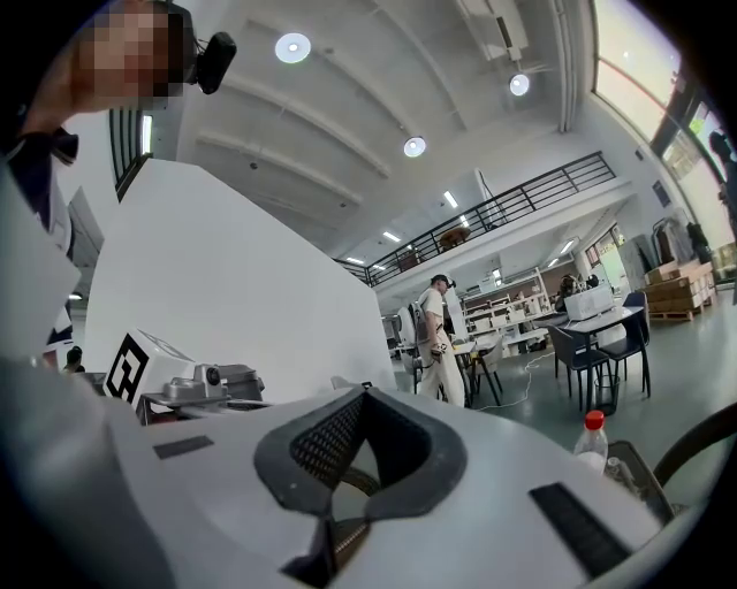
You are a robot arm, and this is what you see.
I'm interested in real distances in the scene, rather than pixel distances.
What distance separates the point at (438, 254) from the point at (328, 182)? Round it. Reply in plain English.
Going straight from the point at (438, 254) to the point at (328, 182) covers 3.7 m.

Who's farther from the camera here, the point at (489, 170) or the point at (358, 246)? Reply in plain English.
Of the point at (489, 170) and the point at (358, 246), the camera is farther from the point at (358, 246).

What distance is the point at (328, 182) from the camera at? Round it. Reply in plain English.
The camera is separated from the point at (328, 182) by 4.4 m.

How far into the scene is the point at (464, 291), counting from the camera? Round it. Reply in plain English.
Measured from the camera, the point at (464, 291) is 6.9 m away.

